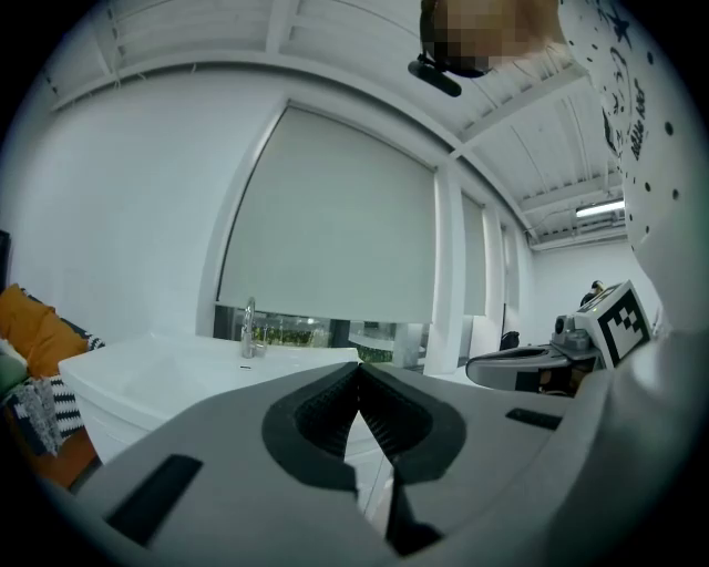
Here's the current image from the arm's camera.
### Pick the nearer of the spot at pixel x=237, y=300 and the spot at pixel x=368, y=226. Tell me briefly.
The spot at pixel x=237, y=300, by the look of it.

### the spot at pixel x=389, y=240 vs the spot at pixel x=468, y=272, which is further away
Tell me briefly.
The spot at pixel x=468, y=272, by depth.

### Give an estimate of the distance between the spot at pixel x=368, y=226 and the spot at pixel x=389, y=240. (in mm) Answer in a sentence.
My estimate is 187 mm.

### Of the spot at pixel x=506, y=284 and the spot at pixel x=357, y=294, which is a longer way from the camera? Answer in a sentence.
The spot at pixel x=506, y=284 is the more distant one.

### What's the camera's distance to the spot at pixel x=371, y=279? (in mm) Tell me briefly.
Depth: 1089 mm.

### How far are the spot at pixel x=468, y=272 and the spot at pixel x=237, y=300 from each other? (in mm) Tell me briefly.
Estimated: 1991 mm.

